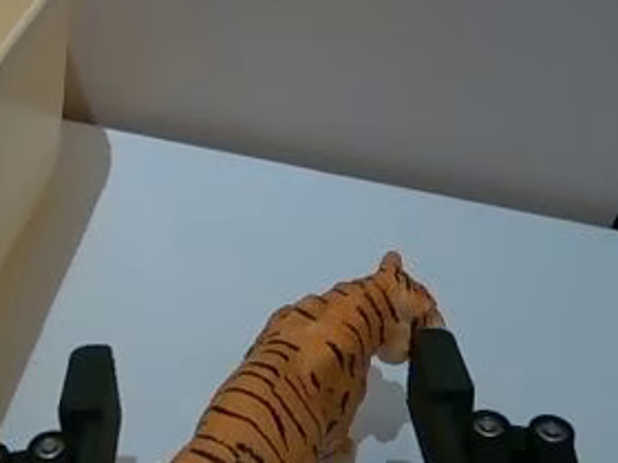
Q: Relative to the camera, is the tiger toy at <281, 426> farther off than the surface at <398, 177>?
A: no
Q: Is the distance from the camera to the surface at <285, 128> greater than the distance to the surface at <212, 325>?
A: yes
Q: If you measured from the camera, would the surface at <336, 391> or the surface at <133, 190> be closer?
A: the surface at <336, 391>
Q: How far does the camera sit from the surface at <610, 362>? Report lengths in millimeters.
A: ~263 mm
